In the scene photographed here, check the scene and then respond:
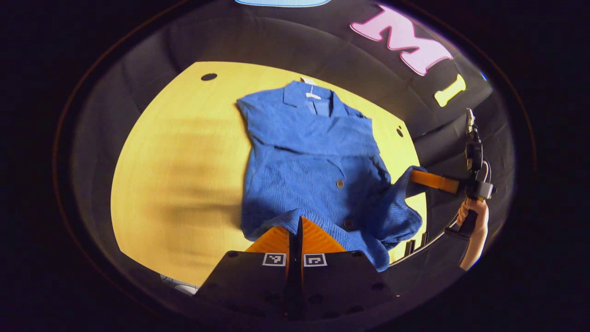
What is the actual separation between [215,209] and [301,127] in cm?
29.8

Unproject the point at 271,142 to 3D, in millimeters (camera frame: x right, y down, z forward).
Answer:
(-50, -66, 302)

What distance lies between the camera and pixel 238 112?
33.9 cm

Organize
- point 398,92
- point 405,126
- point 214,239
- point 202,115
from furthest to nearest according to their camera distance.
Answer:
point 405,126 > point 398,92 > point 202,115 > point 214,239

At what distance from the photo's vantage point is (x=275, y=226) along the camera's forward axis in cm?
12.1

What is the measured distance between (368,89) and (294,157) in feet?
1.670

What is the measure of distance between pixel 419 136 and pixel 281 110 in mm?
893

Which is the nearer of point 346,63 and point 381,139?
point 346,63

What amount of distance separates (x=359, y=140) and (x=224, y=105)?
0.403 meters

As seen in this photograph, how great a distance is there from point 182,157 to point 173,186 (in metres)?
0.075

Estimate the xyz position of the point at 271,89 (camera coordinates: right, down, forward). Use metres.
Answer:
(-0.071, -0.277, 0.382)

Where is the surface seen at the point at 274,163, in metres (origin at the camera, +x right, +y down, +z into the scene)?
(-0.044, -0.016, 0.305)

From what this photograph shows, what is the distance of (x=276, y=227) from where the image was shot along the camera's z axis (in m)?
0.118

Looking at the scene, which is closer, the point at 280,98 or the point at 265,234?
the point at 265,234

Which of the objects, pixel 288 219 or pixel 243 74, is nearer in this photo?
pixel 288 219

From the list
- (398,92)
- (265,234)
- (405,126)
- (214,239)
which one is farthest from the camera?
(405,126)

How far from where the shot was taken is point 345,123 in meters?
0.425

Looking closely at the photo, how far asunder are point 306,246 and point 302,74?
61.0cm

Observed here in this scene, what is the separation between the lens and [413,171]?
0.234 metres

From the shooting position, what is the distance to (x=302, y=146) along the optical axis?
326mm

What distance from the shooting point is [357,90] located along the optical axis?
1.675ft

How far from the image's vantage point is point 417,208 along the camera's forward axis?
456mm

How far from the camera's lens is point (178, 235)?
0.197 meters
